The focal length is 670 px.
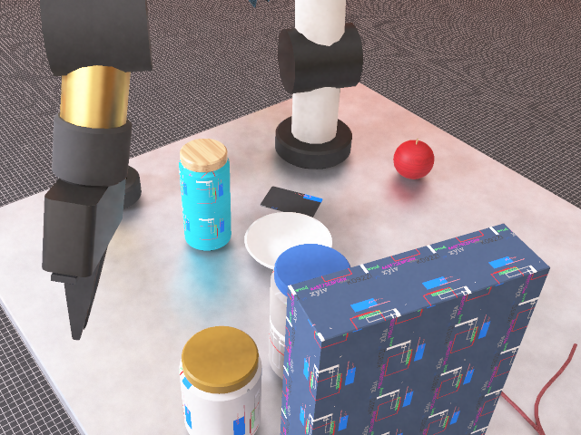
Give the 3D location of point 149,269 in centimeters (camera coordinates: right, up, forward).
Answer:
(-19.5, -7.2, 92.6)

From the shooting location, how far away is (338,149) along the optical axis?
1.11m

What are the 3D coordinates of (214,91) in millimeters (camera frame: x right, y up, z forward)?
(-292, 487, 2586)

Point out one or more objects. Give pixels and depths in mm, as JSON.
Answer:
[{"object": "jar", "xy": [221, 382], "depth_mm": 650}, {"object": "card", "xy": [290, 201], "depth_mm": 1053}, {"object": "bowl", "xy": [283, 236], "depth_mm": 985}]

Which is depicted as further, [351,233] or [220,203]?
[351,233]

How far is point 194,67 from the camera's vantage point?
273.0 centimetres

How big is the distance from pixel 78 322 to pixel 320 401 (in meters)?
0.23

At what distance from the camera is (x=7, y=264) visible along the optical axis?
0.92 meters

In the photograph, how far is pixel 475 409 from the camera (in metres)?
0.62

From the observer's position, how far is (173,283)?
0.91 m

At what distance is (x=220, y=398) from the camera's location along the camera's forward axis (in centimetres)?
65.8

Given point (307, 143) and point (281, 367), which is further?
point (307, 143)

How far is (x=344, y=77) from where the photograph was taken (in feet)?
3.42

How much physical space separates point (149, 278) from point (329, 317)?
19.32 inches

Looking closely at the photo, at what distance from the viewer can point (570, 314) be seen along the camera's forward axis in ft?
2.93

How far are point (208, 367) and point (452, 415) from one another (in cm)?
23.5

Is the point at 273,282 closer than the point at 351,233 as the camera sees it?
Yes

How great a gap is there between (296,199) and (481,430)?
49.5 centimetres
